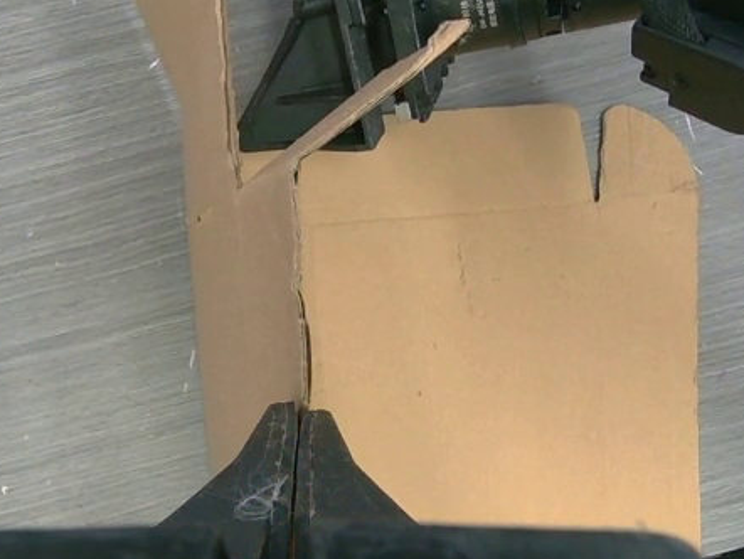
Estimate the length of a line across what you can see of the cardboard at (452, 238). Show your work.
Physical size ≈ 30.1 cm
Endpoints: (190, 241), (695, 236)
Size in pixels = √((695 - 190)² + (241 - 236)²) = 505 px
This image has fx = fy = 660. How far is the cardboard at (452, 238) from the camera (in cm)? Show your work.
Depth = focal length × physical size / size in pixels = 660 × 30.1 / 505 = 39.3 cm
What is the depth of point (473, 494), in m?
0.399
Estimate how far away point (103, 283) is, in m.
0.380
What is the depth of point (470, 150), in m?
0.383
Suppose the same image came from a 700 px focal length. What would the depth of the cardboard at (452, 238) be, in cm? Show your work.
Depth = focal length × physical size / size in pixels = 700 × 30.1 / 505 = 41.7 cm
